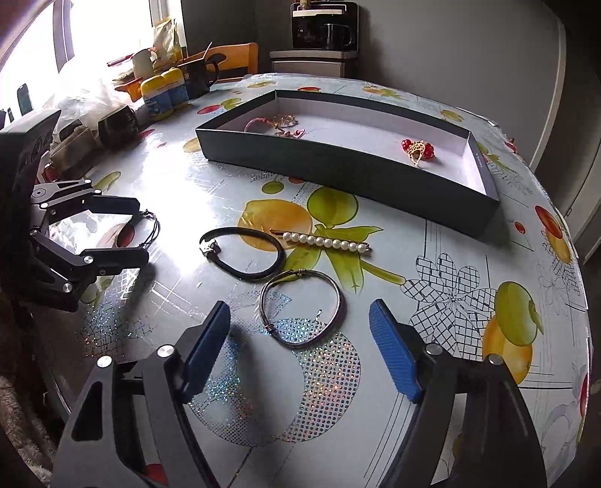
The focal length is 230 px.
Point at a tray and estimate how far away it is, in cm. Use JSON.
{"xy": [349, 149], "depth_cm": 15.9}
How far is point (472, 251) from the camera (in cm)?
14.5
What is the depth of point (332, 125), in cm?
28.1
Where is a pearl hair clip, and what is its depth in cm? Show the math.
Position in the image: (310, 239)
Opposite edges: (274, 235), (370, 249)
Apparent span = √((370 - 274)² + (249 - 235)²) = 97 px
Physical span ≈ 6.8 cm
Depth = focal length · physical span / apparent span = 230 · 6.8 / 97 = 16.1 cm
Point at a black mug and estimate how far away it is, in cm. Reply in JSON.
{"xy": [195, 71], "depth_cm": 45.0}
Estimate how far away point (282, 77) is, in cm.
56.5
